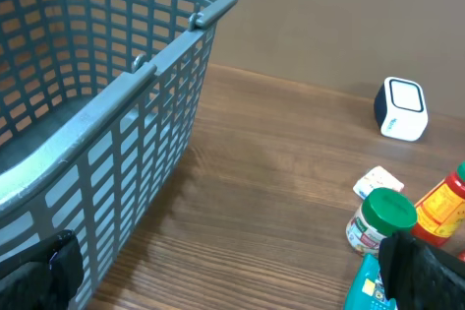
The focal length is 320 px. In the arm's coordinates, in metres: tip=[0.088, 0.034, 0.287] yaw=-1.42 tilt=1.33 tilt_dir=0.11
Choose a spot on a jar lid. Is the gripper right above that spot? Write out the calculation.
Jar lid: at (388, 211)
Where the gripper would land: below the picture
Offset right in the picture ~ 0.241 m
Offset up in the picture ~ 0.205 m
Picture right, in the arm's axes = (cos(yaw), sin(yaw)) = (cos(-1.42), sin(-1.42)) = (0.150, -0.989)
Picture up, in the arm's axes = (-sin(yaw), cos(yaw)) = (0.989, 0.150)
Move = offset right * picture right + offset up * picture up = 0.241 * (0.150, -0.989) + 0.205 * (0.989, 0.150) = (0.239, -0.208) m
New position = tip + move = (0.088, 0.034) + (0.239, -0.208) = (0.327, -0.174) m
Length of the move = sqrt(0.239**2 + (-0.208)**2) = 0.317 m
Lined up (within 0.02 m)? 0.317 >= 0.02, so no
